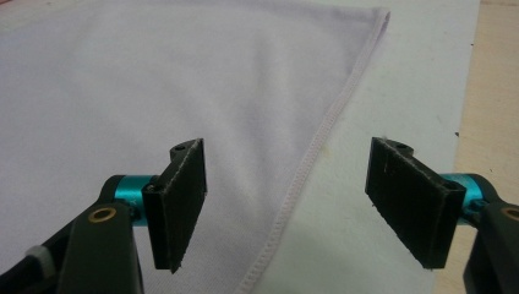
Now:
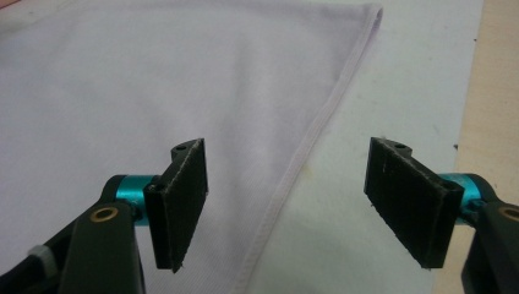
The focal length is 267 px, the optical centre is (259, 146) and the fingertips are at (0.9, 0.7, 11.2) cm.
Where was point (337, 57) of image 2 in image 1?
[349, 53]
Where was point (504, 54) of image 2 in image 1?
[497, 58]
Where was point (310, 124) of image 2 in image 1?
[327, 110]
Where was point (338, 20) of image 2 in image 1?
[349, 21]
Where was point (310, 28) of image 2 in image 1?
[323, 27]
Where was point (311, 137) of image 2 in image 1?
[329, 121]
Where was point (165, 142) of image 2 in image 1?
[193, 122]
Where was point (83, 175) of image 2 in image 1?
[117, 149]
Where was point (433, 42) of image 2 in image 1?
[435, 45]
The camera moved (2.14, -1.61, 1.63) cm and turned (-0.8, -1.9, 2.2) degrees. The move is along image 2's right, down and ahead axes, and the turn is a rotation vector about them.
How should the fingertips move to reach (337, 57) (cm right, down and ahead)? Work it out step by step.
Match in image 1: (349, 53)
Lens distortion: small
With the camera's turn undone = (349, 53) rotated by (0.8, 1.9, -2.2) degrees = (356, 44)
Disparity in x = 356 - 337 = 19 px
Pixels from centre = 356 - 259 = 97 px
Depth = (focal length · move right - pixels from centre · move ahead) / disparity = (267 · 2.14 - 97 · 1.63) / 19 = (571.38 - 158.11) / 19 = 413.27 / 19 = 21.8 cm
Right of the camera = (x - centre x) · depth / focal length = (337 - 259) · 21.8 / 267 = 6.4 cm
Down from the camera = (y - centre y) · depth / focal length = (57 - 146) · 21.8 / 267 = -7.3 cm
From the fingertips = (right, down, depth) - fingertips = (6.4, -7.3, 21.8) - (0.9, 0.7, 11.2) = (5.5, -8.0, 10.6) cm
Would closing now pinch that exact spot? no
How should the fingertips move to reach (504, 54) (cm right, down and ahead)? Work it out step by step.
Match in image 1: (497, 58)
Lens distortion: small
With the camera's turn undone = (497, 58) rotated by (0.8, 1.9, -2.2) degrees = (511, 41)
Disparity in y = 41 - 54 = -13 px
Pixels from centre = 41 - 146 = -105 px
Depth = (focal length · move down - pixels from centre · move ahead) / disparity = (267 · (-1.61) - (-105) · 1.63) / (-13) = (-429.87 - (-171.15)) / (-13) = -258.72 / (-13) = 19.9 cm
Right of the camera ≈ 18.5 cm
Down from the camera ≈ -6.9 cm
From the fingertips = (right, down, depth) - fingertips = (18.5, -6.9, 19.9) - (0.9, 0.7, 11.2) = (17.6, -7.6, 8.7) cm
Would closing now pinch that exact spot? no
